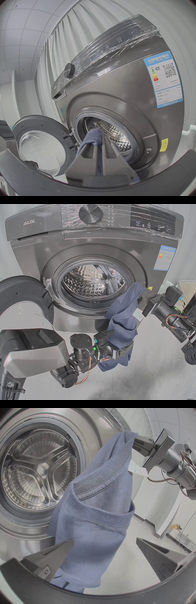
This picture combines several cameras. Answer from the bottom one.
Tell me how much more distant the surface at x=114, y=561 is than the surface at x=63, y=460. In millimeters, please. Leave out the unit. 99
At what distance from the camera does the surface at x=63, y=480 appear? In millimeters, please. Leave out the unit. 439
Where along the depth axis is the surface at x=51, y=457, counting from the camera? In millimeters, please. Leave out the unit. 301
